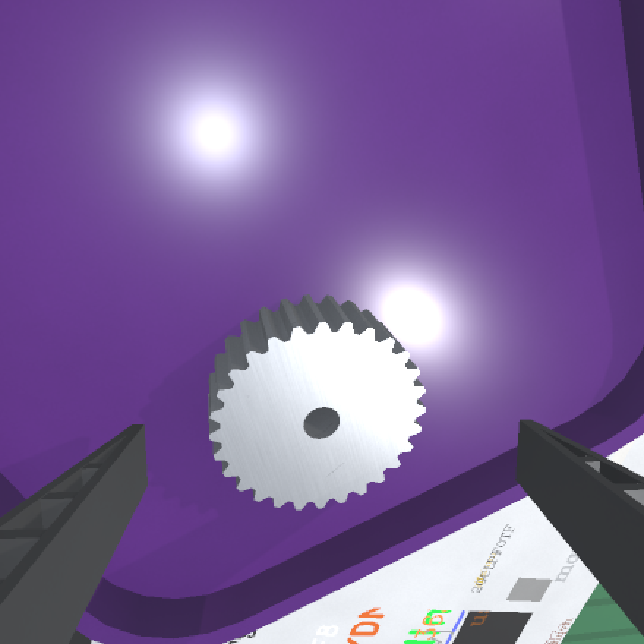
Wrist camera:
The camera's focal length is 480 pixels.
Question: On which side, left or right, of the fingers is the tray seen at [234, 179]?
Answer: I'd say left.

Question: What's the left-right and up-down distance between where the gripper is pointing and the gear seen at [306, 382]? Use m.
Answer: Move the gripper 0.006 m to the left and 0.018 m up.

Question: How far ahead of your fingertips is the tray seen at [234, 179], counting only the way the gripper faces? Use m.
Answer: Approx. 0.005 m.

Question: on the wrist cam picture how far up or down is the tray seen at [234, 179] from where the fingers aim
Use m.
Answer: Offset is 0.066 m up.

Question: I need the distance from the fingertips to pixel [69, 460]. Use m.
Answer: 0.072 m.

